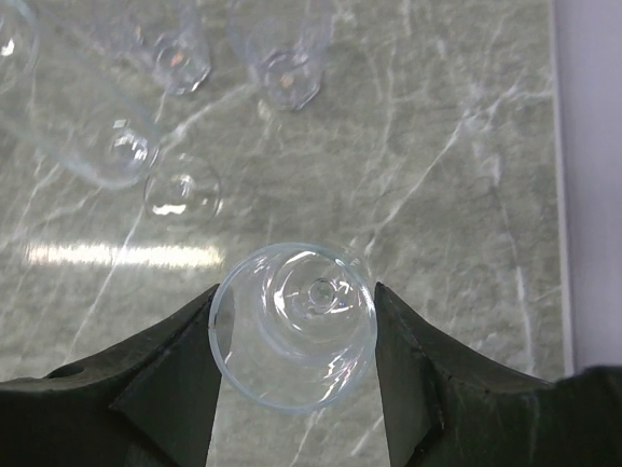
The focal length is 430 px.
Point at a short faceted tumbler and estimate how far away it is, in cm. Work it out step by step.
Location: (279, 23)
Endpoints: (234, 47), (327, 47)
Apparent span = 327 − 234 = 93 px
True span ≈ 9.4 cm
Distance from the camera = focal length × true span / apparent span = 430 × 9.4 / 93 = 43.5 cm
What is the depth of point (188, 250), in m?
0.400
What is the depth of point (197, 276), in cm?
39.7
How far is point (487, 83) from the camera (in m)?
0.418
